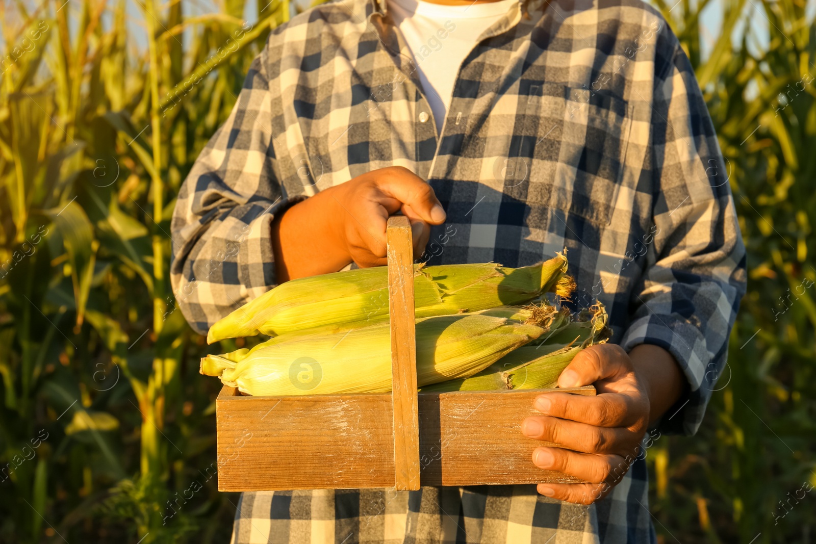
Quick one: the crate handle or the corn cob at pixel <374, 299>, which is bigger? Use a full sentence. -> In actual size, the bigger of the corn cob at pixel <374, 299> and the crate handle is the corn cob.
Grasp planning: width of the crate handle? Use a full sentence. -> The real width of the crate handle is roughly 0.7 inches.
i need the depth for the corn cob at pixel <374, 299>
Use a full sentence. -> The depth of the corn cob at pixel <374, 299> is 26.2 inches.
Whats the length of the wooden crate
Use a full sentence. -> In real life, the wooden crate is about 11.4 inches long.
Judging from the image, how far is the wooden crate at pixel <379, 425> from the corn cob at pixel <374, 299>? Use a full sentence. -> The distance from the wooden crate at pixel <379, 425> to the corn cob at pixel <374, 299> is 4.0 inches.
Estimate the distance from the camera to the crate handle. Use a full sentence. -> Measured from the camera, the crate handle is 23.8 inches away.
